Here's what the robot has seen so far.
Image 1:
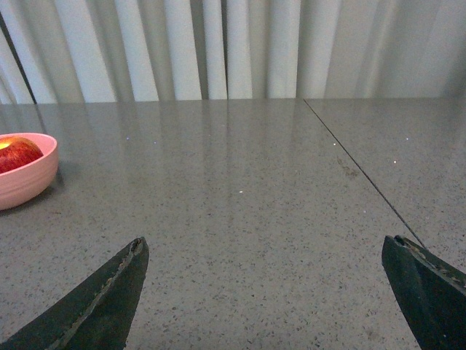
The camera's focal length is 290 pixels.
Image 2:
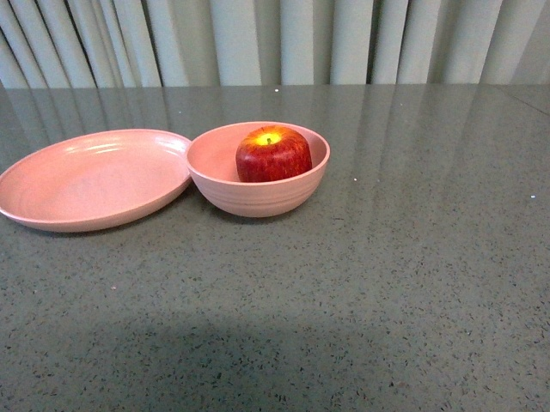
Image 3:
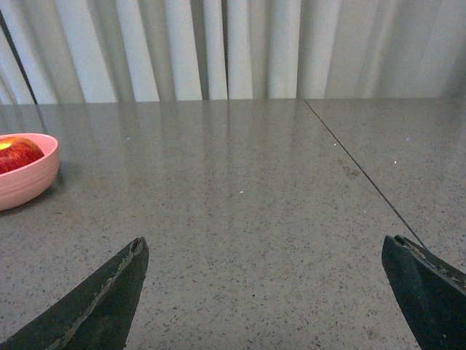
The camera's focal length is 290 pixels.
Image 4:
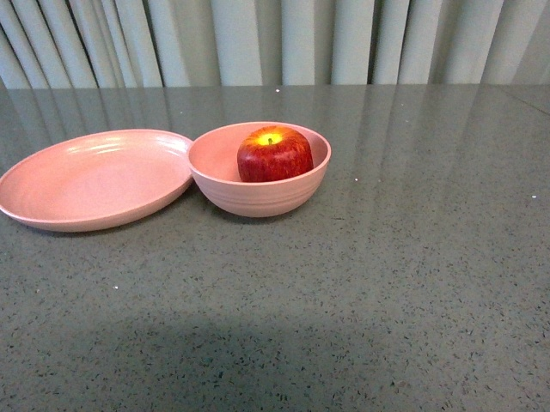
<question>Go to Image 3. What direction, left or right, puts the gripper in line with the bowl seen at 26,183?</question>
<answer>Left</answer>
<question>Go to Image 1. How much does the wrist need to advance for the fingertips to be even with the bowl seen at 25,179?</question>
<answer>18.0 cm</answer>
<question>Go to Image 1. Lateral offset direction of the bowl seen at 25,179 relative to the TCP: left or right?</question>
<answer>Left</answer>
